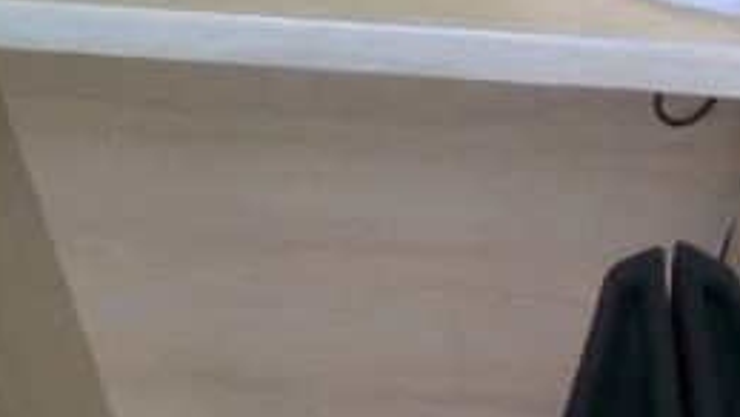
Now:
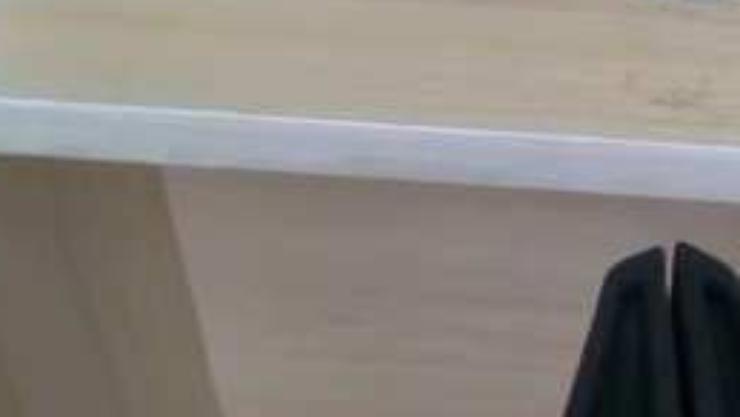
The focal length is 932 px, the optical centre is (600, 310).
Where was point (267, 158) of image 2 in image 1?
out of view
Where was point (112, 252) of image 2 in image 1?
out of view
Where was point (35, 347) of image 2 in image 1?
out of view
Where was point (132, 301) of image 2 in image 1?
out of view
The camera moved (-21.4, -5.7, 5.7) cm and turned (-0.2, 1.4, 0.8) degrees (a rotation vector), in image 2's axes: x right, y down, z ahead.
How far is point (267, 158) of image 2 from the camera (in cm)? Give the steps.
Same point in image 1: out of view, so can't triangulate
Depth by eye ≈ 28.1 cm
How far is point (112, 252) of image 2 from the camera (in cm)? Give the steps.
Same point in image 1: out of view, so can't triangulate
Depth by eye ≈ 79.1 cm
